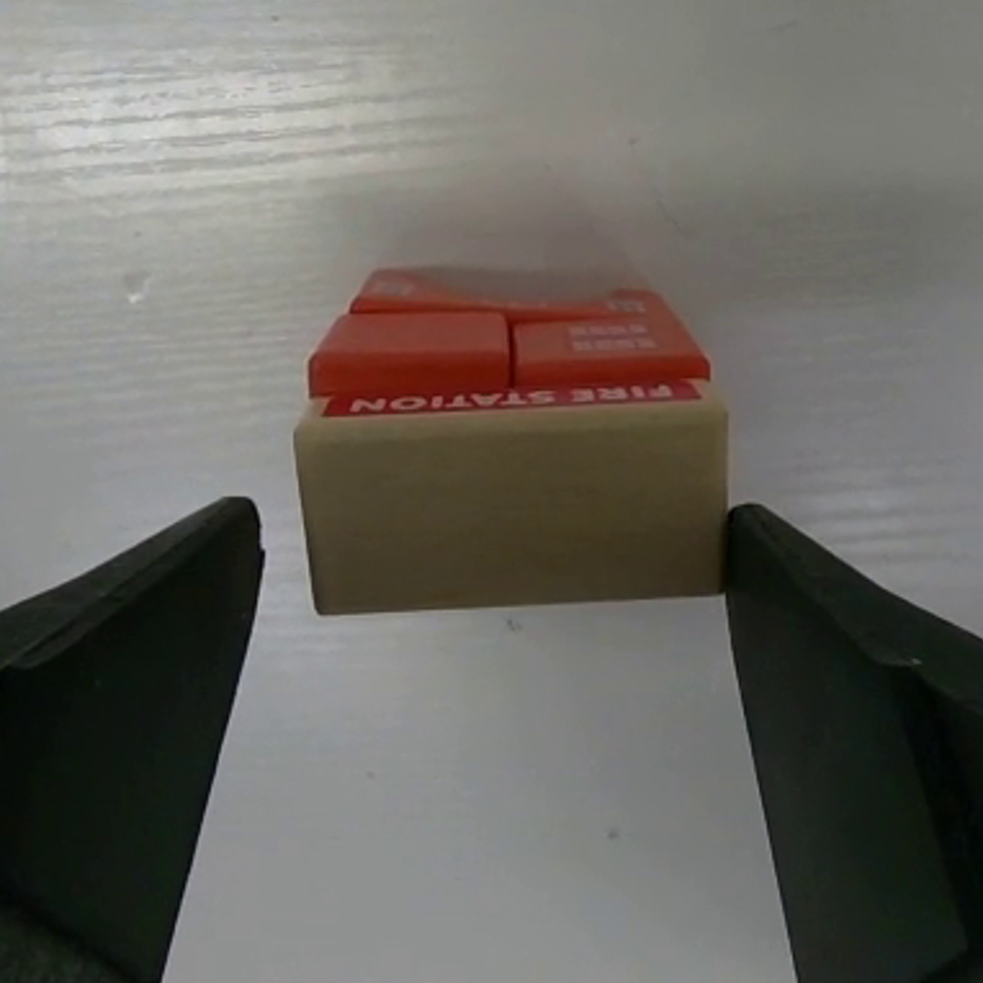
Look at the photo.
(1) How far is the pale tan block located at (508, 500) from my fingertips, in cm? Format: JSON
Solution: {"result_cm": 1.3}
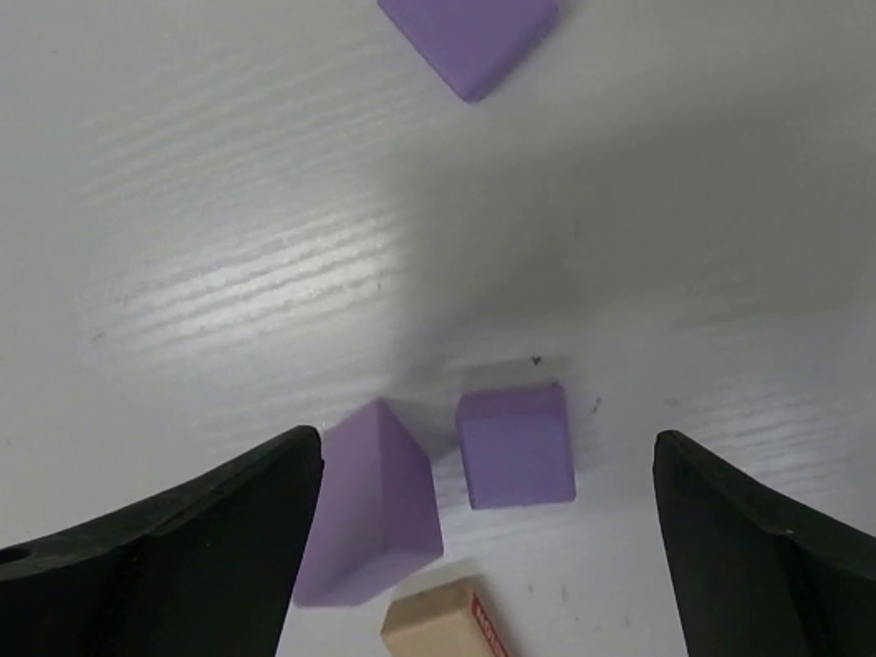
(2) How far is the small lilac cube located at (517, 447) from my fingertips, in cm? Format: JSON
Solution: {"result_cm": 2.6}
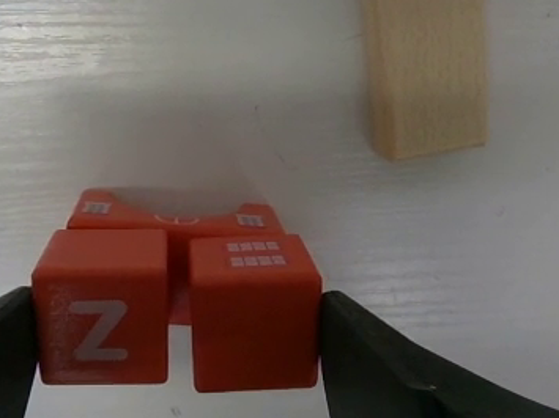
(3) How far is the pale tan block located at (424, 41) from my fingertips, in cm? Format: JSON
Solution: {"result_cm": 9.6}
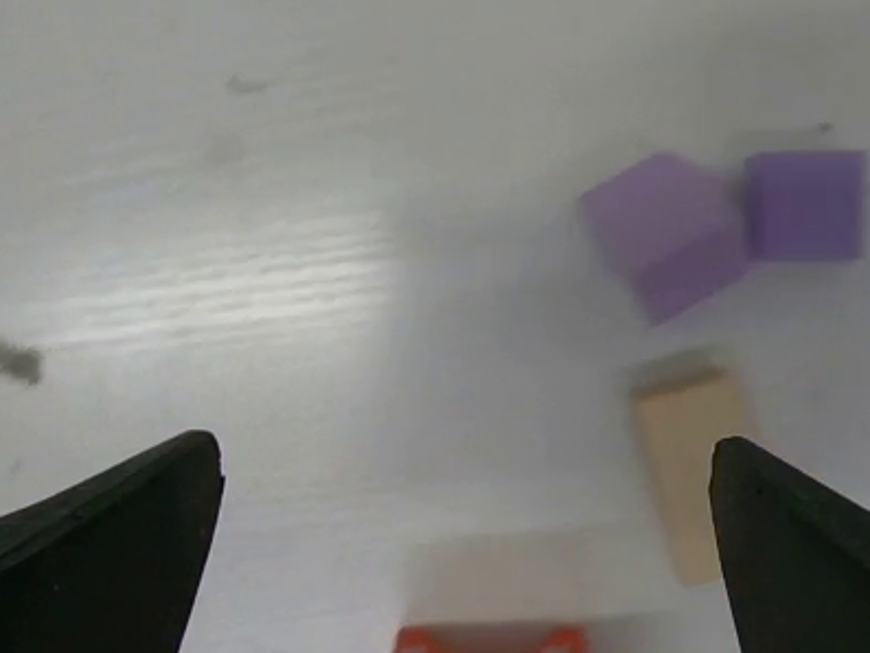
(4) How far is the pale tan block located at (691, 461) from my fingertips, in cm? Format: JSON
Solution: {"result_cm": 11.8}
